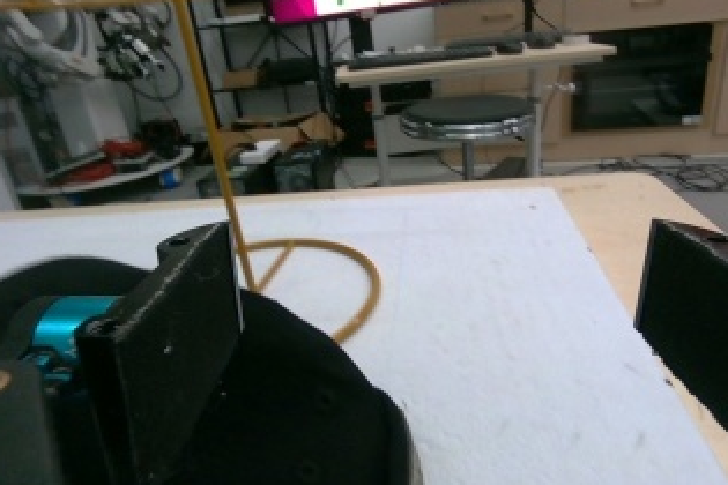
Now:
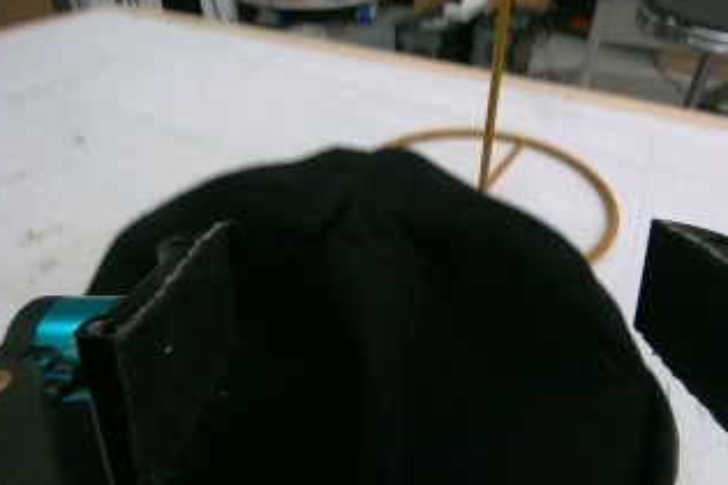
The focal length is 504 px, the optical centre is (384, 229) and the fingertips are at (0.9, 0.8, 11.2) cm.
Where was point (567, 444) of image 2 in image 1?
[293, 482]
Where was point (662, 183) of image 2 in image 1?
[415, 243]
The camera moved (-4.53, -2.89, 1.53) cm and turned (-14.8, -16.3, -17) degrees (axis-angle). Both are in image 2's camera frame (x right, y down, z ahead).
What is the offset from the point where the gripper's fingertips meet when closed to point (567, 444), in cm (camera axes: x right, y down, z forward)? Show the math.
Match in image 1: (293, 482)
Lens distortion: small
With the camera's turn undone = (293, 482) rotated by (14.8, 16.3, 17) degrees = (393, 319)
Parallax in x = 393 - 567 = -174 px
Pixels from centre = 393 - 384 = 9 px
Depth = (focal length * move right - pixels from centre * move ahead) / parallax = (504 * (-4.53) - 9 * 1.53) / (-174) = (-2283.12 - 13.77) / (-174) = -2296.89 / (-174) = 13.2 cm
Right of the camera = (x - centre x) * depth / focal length = (567 - 384) * 13.2 / 504 = 4.8 cm
Down from the camera = (y - centre y) * depth / focal length = (444 - 229) * 13.2 / 504 = 5.6 cm
From the fingertips = (right, down, depth) - fingertips = (4.8, 5.6, 13.2) - (0.9, 0.8, 11.2) = (3.9, 4.8, 2.0) cm
Would closing now pinch that exact spot? no
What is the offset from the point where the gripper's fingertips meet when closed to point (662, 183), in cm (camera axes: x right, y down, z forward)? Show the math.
Match in image 1: (415, 243)
Lens distortion: small
With the camera's turn undone = (415, 243) rotated by (14.8, 16.3, 17) degrees = (581, 141)
Parallax in x = 581 - 662 = -81 px
Pixels from centre = 581 - 384 = 197 px
Depth = (focal length * move right - pixels from centre * move ahead) / parallax = (504 * (-4.53) - 197 * 1.53) / (-81) = (-2283.12 - 301.41) / (-81) = -2584.53 / (-81) = 31.9 cm
Right of the camera = (x - centre x) * depth / focal length = (662 - 384) * 31.9 / 504 = 17.6 cm
Down from the camera = (y - centre y) * depth / focal length = (183 - 229) * 31.9 / 504 = -2.9 cm
From the fingertips = (right, down, depth) - fingertips = (17.6, -2.9, 31.9) - (0.9, 0.8, 11.2) = (16.7, -3.7, 20.7) cm
Would closing now pinch that exact spot? no
